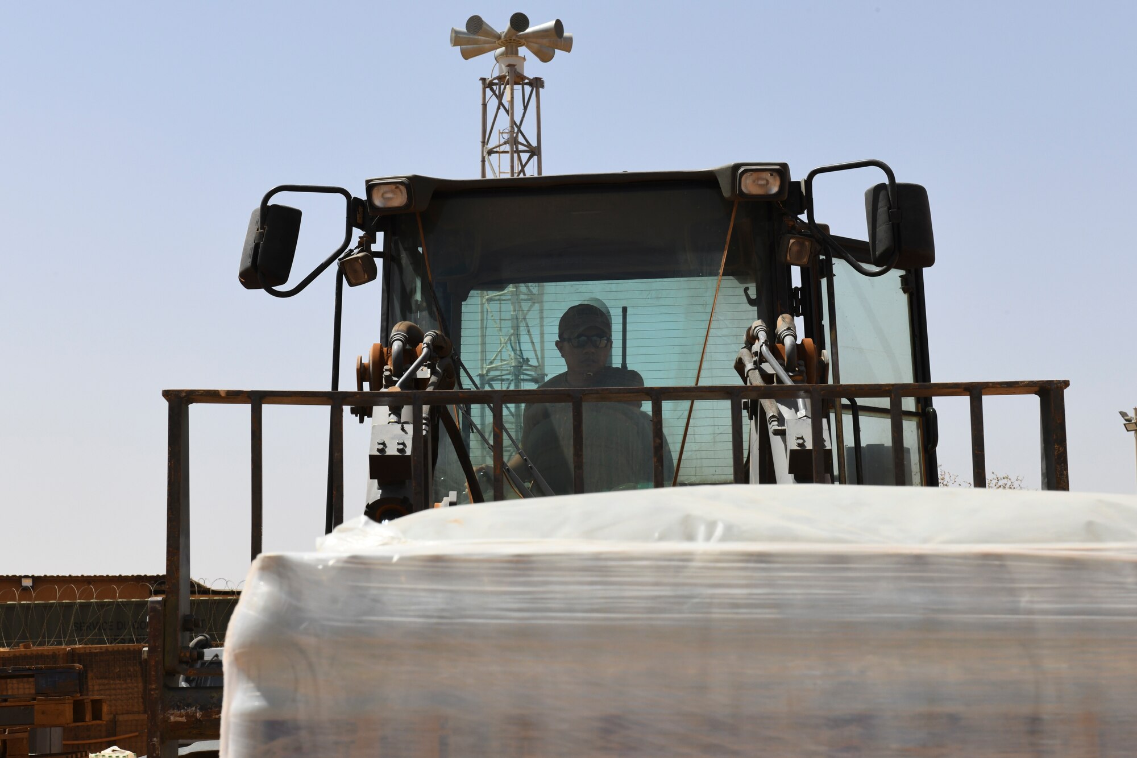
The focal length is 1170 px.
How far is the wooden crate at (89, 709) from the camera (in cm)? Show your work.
Edge pixels: (72, 709), (106, 709)
Actual size ≈ 23.7 cm
Size in pixels = 106 - 72 = 34 px
Distance from the camera = focal length * actual size / size in pixels = 1170 * 23.7 / 34 = 815.6 cm
